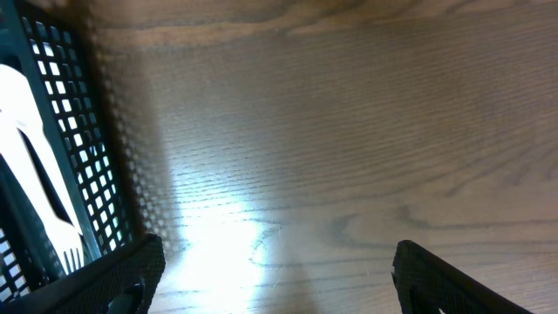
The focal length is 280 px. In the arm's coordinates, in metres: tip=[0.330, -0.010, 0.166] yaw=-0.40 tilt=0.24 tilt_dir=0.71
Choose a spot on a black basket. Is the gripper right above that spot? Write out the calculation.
Black basket: at (41, 48)
Going straight down, the gripper lands at: (256, 153)
Error right in the image ≈ -0.135 m
Error up in the image ≈ 0.081 m
Image right, in the arm's axes = (cos(yaw), sin(yaw)) = (cos(-0.40), sin(-0.40)) = (0.921, -0.389)
Image up, in the arm's axes = (-sin(yaw), cos(yaw)) = (0.389, 0.921)
Move = error right * image right + error up * image up = -0.135 * (0.921, -0.389) + 0.081 * (0.389, 0.921) = (-0.093, 0.127) m
New position = tip + move = (0.330, -0.010) + (-0.093, 0.127) = (0.237, 0.117) m
Distance to move = sqrt((-0.093)^2 + 0.127^2) = 0.157 m
Lined up (within 0.02 m)? 0.157 >= 0.02, so no
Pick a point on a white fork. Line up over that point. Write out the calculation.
White fork: at (63, 235)
Going straight down, the gripper lands at: (256, 153)
Error right in the image ≈ -0.179 m
Error up in the image ≈ -0.074 m
Image right, in the arm's axes = (cos(yaw), sin(yaw)) = (cos(-0.40), sin(-0.40)) = (0.921, -0.389)
Image up, in the arm's axes = (-sin(yaw), cos(yaw)) = (0.389, 0.921)
Move = error right * image right + error up * image up = -0.179 * (0.921, -0.389) + (-0.074) * (0.389, 0.921) = (-0.194, 0.001) m
New position = tip + move = (0.330, -0.010) + (-0.194, 0.001) = (0.136, -0.009) m
Distance to move = sqrt((-0.194)^2 + 0.001^2) = 0.194 m
Lined up before the move (within 0.02 m)? 0.194 >= 0.02, so no
